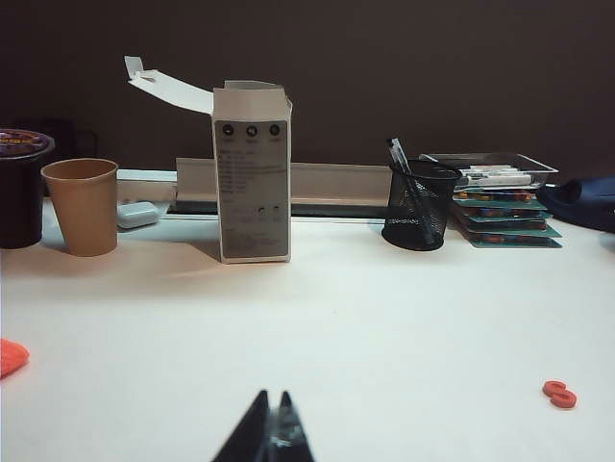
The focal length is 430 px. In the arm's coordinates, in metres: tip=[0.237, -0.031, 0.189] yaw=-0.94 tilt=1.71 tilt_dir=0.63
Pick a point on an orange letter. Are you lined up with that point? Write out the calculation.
Orange letter: pixel (559, 394)
Spot straight below the gripper: below the image
Offset right in the image ≈ 0.202 m
Offset up in the image ≈ 0.198 m
Image right, in the arm's axes = (cos(yaw), sin(yaw)) = (cos(-0.94), sin(-0.94)) = (0.590, -0.808)
Image up, in the arm's axes = (-sin(yaw), cos(yaw)) = (0.808, 0.590)
Move = offset right × image right + offset up × image up = 0.202 × (0.590, -0.808) + 0.198 × (0.808, 0.590) = (0.279, -0.046) m
Goal = tip + move = (0.237, -0.031) + (0.279, -0.046) = (0.516, -0.077) m
Length of the move = √(0.279² + (-0.046)²) = 0.283 m
Lined up (within 0.02 m)? 0.283 ≥ 0.02, so no
